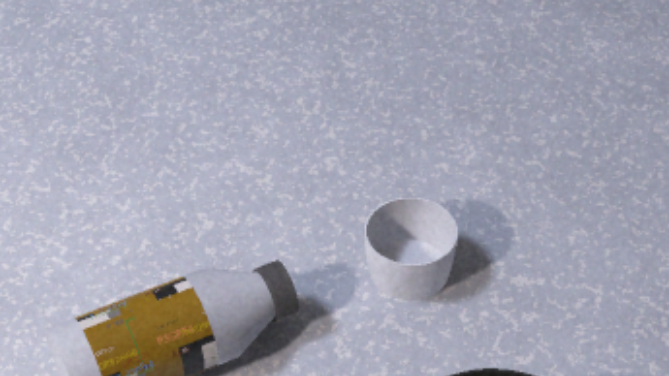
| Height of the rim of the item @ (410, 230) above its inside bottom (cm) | 3.0 cm |
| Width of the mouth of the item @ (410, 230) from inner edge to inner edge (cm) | 4.8 cm |
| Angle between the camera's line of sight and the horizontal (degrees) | 46° |
